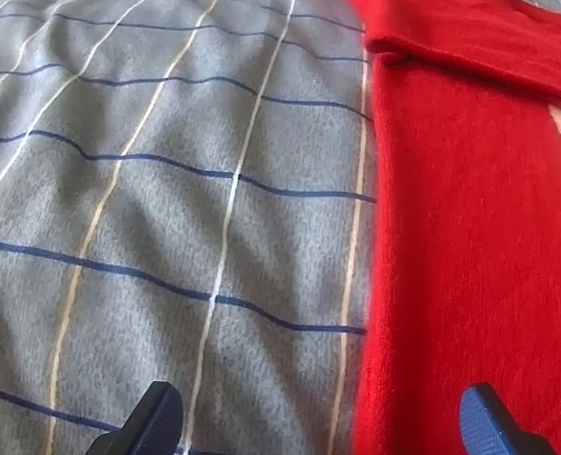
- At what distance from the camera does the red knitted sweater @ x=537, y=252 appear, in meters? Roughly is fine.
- 0.17m
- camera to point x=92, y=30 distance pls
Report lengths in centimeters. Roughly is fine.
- 23cm
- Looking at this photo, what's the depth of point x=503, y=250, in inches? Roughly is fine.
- 7in
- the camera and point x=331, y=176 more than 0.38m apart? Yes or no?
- No
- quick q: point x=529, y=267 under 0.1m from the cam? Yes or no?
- No
